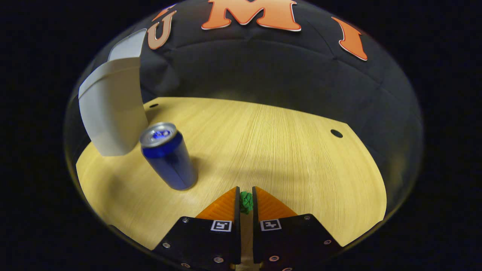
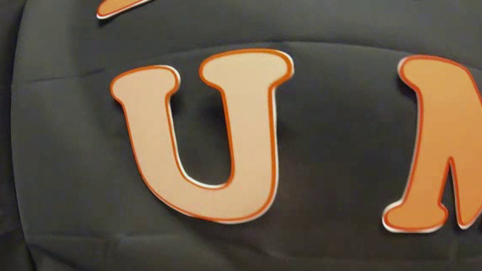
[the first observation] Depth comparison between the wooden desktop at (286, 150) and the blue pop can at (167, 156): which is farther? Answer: The wooden desktop
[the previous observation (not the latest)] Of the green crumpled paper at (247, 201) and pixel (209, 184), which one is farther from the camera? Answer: Pixel (209, 184)
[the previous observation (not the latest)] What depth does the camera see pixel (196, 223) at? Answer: 6.2 centimetres
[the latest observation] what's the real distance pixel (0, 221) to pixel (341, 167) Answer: 70.1 centimetres
